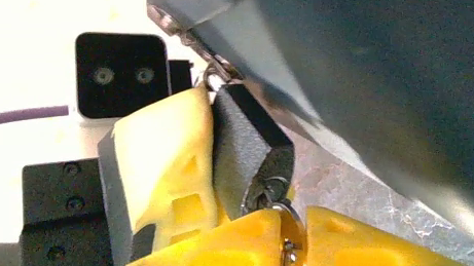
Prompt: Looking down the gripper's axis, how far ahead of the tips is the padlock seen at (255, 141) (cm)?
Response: 1.3 centimeters

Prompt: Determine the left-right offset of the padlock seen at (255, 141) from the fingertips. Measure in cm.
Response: left by 1.0 centimeters

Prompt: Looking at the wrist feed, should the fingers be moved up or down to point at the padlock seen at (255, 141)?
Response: up

